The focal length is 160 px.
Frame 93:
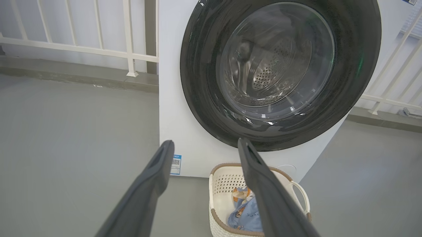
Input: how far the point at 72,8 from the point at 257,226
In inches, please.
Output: ~59.1 inches.
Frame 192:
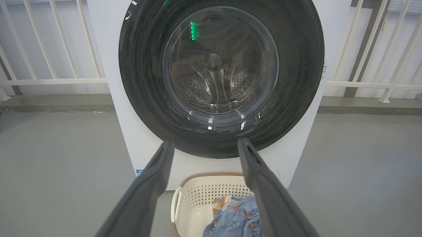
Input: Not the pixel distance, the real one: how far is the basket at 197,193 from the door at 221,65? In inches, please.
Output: ~17.0 inches.
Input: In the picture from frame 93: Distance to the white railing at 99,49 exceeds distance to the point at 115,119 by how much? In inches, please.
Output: ~9.8 inches.
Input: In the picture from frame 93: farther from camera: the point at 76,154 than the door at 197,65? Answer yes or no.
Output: Yes.
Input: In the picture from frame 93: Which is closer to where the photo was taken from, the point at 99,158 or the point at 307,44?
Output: The point at 307,44.
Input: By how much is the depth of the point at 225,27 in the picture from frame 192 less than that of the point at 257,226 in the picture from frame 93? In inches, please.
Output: 2.8 inches.
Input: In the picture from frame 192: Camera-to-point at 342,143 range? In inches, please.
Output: ~37.1 inches.
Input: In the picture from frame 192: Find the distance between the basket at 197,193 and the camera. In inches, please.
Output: ~22.3 inches.
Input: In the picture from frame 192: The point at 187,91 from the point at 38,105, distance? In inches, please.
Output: ~57.3 inches.
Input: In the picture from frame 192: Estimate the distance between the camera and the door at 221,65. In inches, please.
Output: ~17.7 inches.
